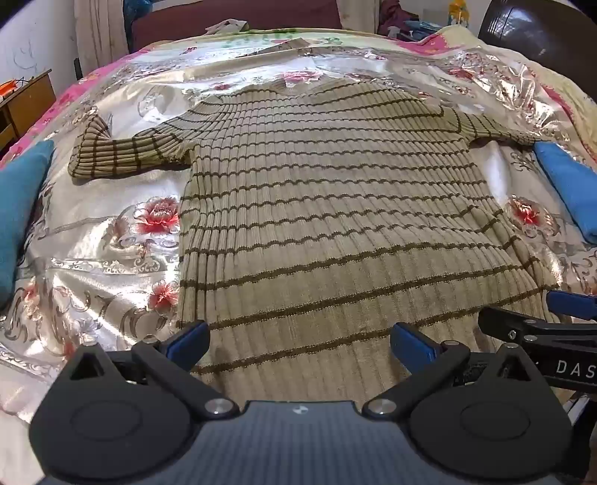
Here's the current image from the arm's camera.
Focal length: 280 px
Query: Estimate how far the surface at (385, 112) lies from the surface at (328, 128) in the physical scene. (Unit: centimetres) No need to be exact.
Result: I'd say 10 centimetres.
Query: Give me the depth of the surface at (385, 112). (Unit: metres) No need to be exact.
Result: I'd say 0.35 metres.
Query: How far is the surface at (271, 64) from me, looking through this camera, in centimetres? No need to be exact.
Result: Maybe 56 centimetres.
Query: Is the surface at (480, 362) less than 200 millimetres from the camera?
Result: yes
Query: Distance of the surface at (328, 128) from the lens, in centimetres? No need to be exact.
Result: It's roughly 33 centimetres from the lens.
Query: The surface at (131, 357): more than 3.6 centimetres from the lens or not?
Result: yes
